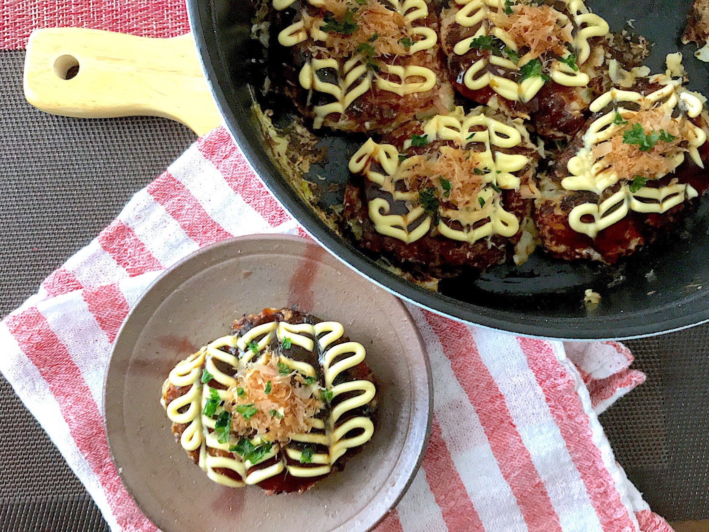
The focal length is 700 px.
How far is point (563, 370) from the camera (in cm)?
34.1
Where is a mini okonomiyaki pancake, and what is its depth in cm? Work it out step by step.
Pixel: (272, 402)
Endpoints: (172, 423), (372, 379)
Span in the image = √((372 − 172)² + (423 − 379)²) = 205 px
True span ≈ 9.2 cm
Depth = focal length × true span / span in the image = 700 × 9.2 / 205 = 31.4 cm
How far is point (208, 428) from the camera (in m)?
0.32
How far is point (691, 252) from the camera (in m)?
0.33
